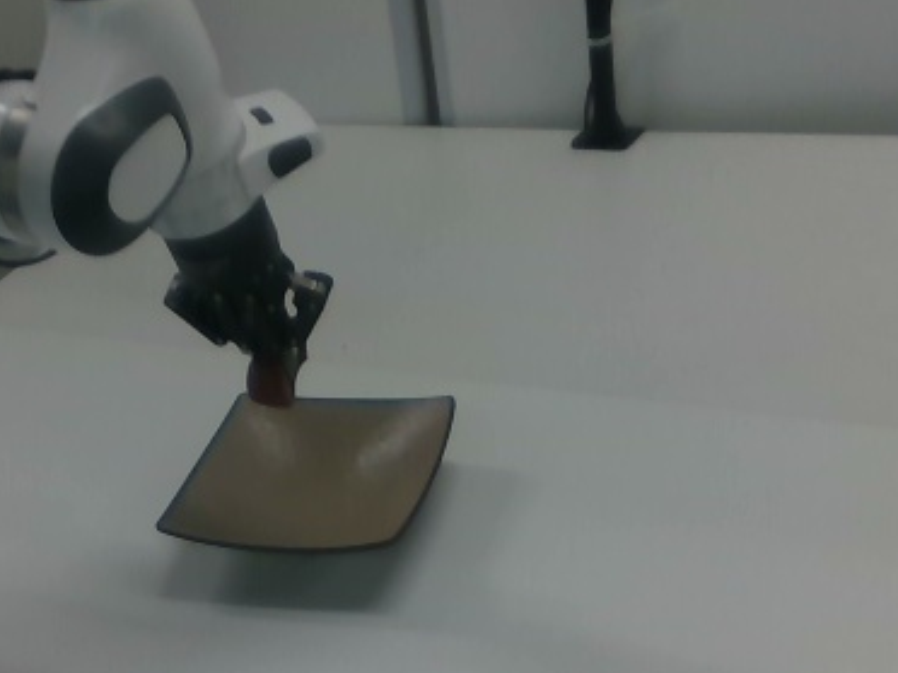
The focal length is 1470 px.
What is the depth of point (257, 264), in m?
0.997
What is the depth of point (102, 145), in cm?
82.4
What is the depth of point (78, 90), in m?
0.831
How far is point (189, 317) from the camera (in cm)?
107.9
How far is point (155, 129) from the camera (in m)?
0.846
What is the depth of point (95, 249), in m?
0.861
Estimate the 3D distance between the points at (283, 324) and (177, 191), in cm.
17.9
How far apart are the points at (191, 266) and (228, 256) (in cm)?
2.8
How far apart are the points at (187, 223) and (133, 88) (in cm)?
12.3
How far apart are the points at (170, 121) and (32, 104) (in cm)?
7.9
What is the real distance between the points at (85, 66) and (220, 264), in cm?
19.1
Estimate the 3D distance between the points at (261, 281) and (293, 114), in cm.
12.1
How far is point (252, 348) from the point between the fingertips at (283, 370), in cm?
3.8
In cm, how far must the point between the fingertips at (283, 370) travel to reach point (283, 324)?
5.2
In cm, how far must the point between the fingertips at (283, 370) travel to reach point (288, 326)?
5.6
